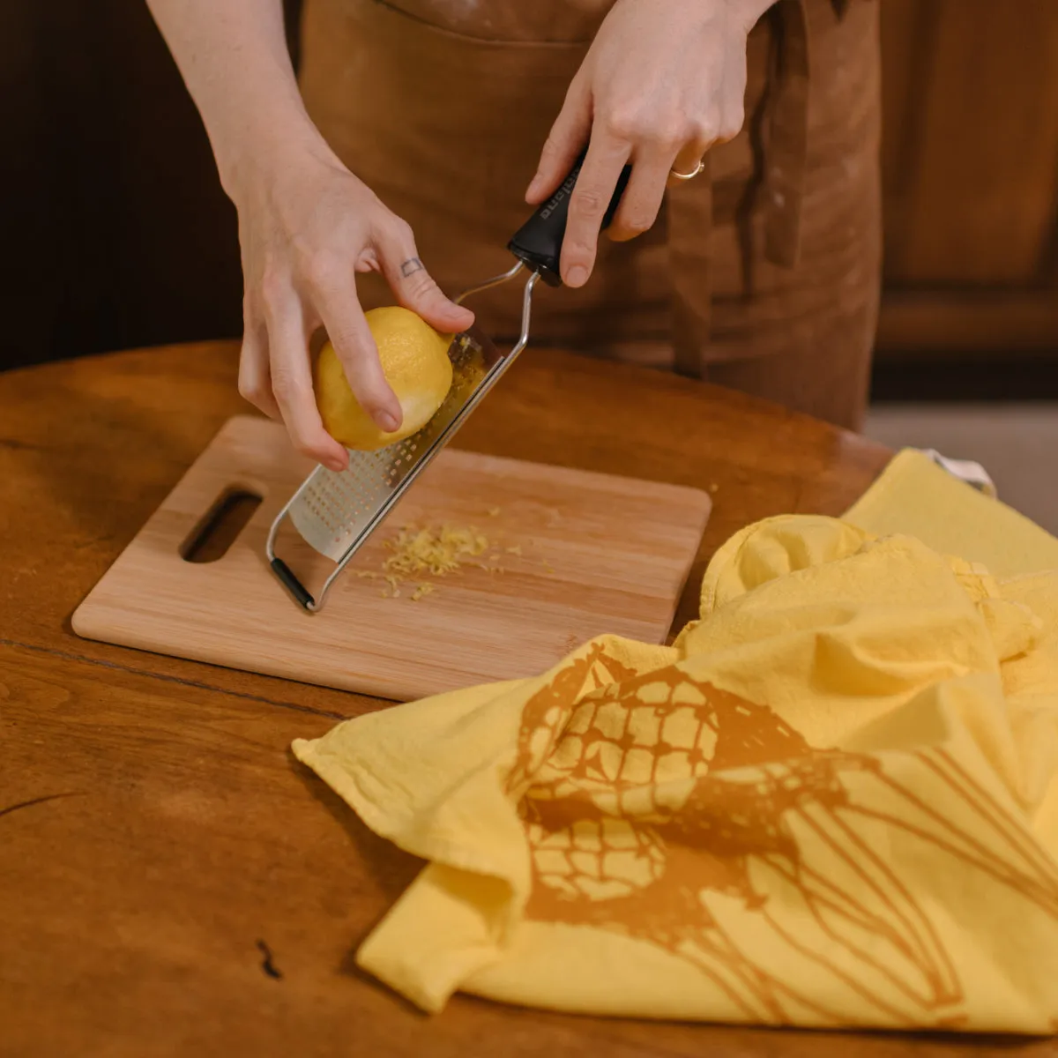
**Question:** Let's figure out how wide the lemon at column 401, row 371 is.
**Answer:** 6.4 cm

